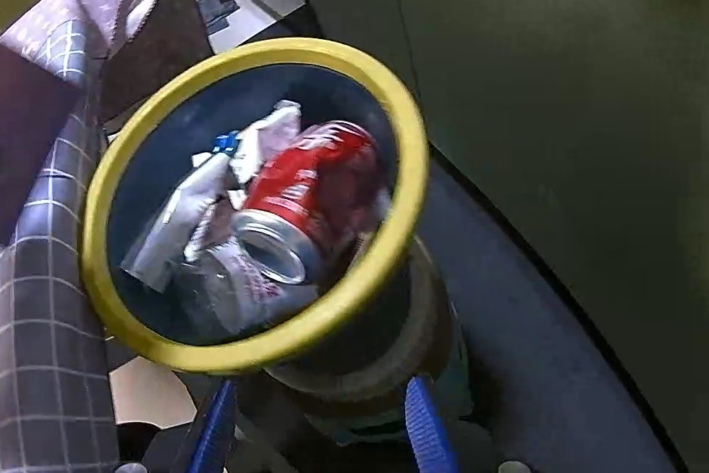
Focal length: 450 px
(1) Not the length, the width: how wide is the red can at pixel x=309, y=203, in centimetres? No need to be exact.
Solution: 7 centimetres.
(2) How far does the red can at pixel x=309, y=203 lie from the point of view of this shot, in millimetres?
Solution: 256 millimetres.
